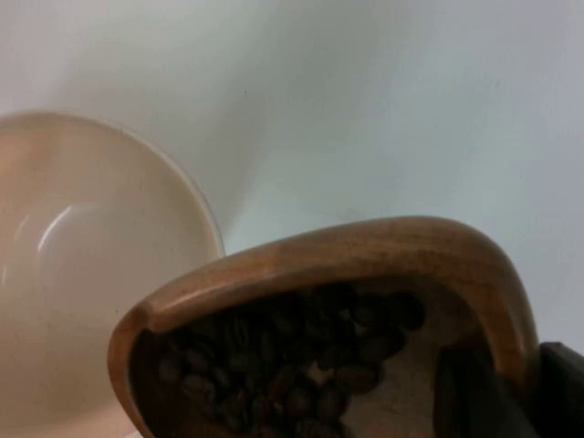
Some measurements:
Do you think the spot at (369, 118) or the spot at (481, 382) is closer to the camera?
The spot at (481, 382)
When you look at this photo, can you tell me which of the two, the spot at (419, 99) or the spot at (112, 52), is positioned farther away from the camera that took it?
The spot at (112, 52)
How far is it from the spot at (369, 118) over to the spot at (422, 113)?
3.0 cm
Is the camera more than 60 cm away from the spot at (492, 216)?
No
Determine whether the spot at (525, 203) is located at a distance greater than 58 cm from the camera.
No
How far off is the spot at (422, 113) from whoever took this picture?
30.7 cm
